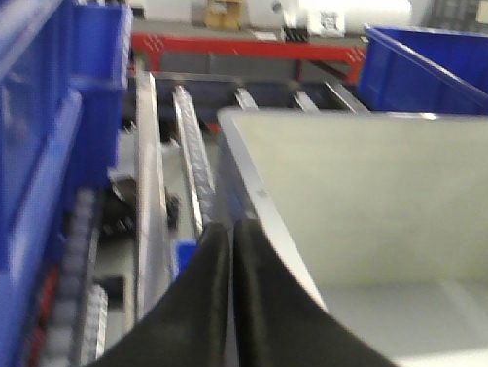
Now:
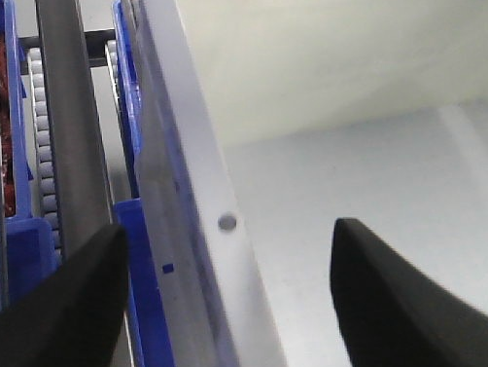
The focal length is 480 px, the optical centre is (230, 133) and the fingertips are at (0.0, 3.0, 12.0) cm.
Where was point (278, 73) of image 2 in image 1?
[302, 211]
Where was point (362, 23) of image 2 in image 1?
[352, 179]
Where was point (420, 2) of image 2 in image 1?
[389, 168]
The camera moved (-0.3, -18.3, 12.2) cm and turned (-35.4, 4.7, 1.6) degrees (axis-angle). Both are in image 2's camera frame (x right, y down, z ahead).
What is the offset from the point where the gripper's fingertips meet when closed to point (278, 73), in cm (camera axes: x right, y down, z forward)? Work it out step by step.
In image 1: (302, 211)
Lens distortion: small
Corrected for the turn = (302, 211) rotated by (35.4, -4.7, -1.6) degrees = (264, -104)
Parallax in y = -104 − 73 = -177 px
Pixels from centre = -104 − 133 = -237 px
Depth = (focal length × move down − pixels from centre × move ahead) / parallax = (480 × (-18.3) − (-237) × 12.2) / (-177) = (-8784 − (-2891.4)) / (-177) = -5892.6 / (-177) = 33.3 cm
Right of the camera = (x − centre x) × depth / focal length = (278 − 230) × 33.3 / 480 = 3.3 cm
Down from the camera = (y − centre y) × depth / focal length = (73 − 133) × 33.3 / 480 = -4.2 cm
From the fingertips = (right, down, depth) − fingertips = (3.3, -4.2, 33.3) − (0.0, 3.0, 12.0) = (3.3, -7.2, 21.3) cm
Is that point where the fingertips would close? no
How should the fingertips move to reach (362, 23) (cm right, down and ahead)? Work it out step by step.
In image 1: (352, 179)
Lens distortion: small
Corrected for the turn = (352, 179) rotated by (35.4, -4.7, -1.6) degrees = (321, -145)
Parallax in y = -145 − 23 = -168 px
Pixels from centre = -145 − 133 = -278 px
Depth = (focal length × move down − pixels from centre × move ahead) / parallax = (480 × (-18.3) − (-278) × 12.2) / (-168) = (-8784 − (-3391.6)) / (-168) = -5392.4 / (-168) = 32.1 cm
Right of the camera = (x − centre x) × depth / focal length = (362 − 230) × 32.1 / 480 = 8.8 cm
Down from the camera = (y − centre y) × depth / focal length = (23 − 133) × 32.1 / 480 = -7.4 cm
From the fingertips = (right, down, depth) − fingertips = (8.8, -7.4, 32.1) − (0.0, 3.0, 12.0) = (8.8, -10.4, 20.1) cm
Is that point where the fingertips would close? no
